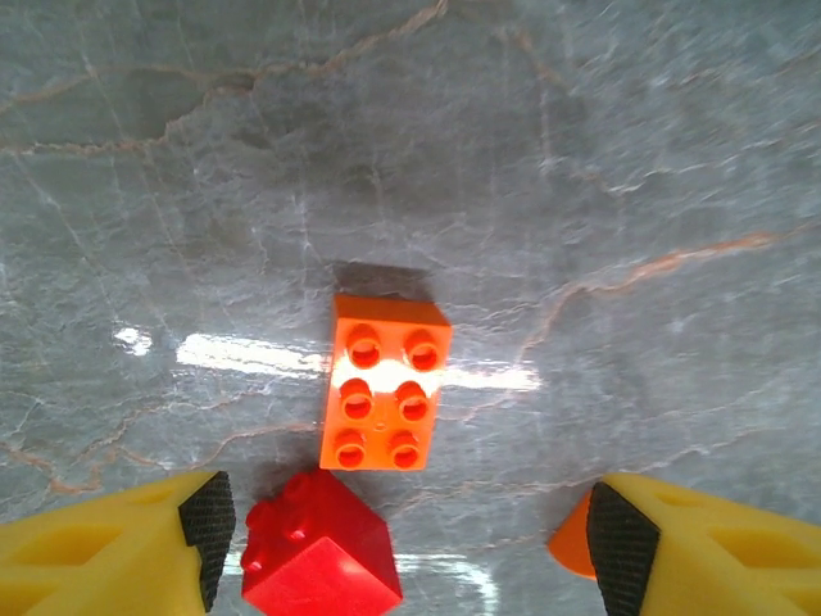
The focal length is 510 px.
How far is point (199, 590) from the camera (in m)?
0.08
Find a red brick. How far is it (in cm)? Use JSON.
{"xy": [320, 557], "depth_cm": 14.2}
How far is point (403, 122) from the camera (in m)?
0.14
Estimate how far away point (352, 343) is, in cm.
13.1
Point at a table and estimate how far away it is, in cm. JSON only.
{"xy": [642, 155], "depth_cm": 15.2}
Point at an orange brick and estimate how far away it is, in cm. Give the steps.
Location: (385, 383)
Edge pixels: (379, 469), (394, 299)
Apparent size = √((394 - 379)² + (469 - 299)²) = 171 px
True size ≈ 5.0 cm
Depth = focal length · true size / apparent size = 510 · 5.0 / 171 = 14.9 cm
